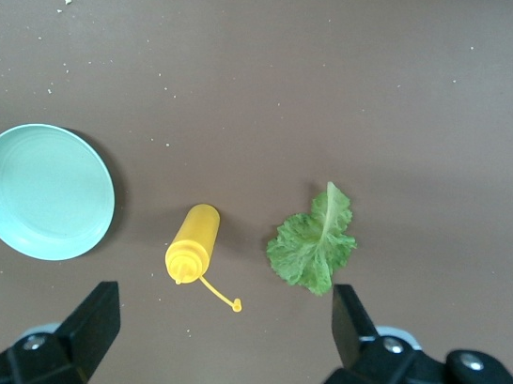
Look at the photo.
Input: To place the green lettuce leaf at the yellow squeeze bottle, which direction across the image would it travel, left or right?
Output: left
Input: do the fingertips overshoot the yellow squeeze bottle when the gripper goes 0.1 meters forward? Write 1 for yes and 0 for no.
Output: 0
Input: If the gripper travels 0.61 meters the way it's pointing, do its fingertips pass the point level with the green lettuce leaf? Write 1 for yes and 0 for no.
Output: 1
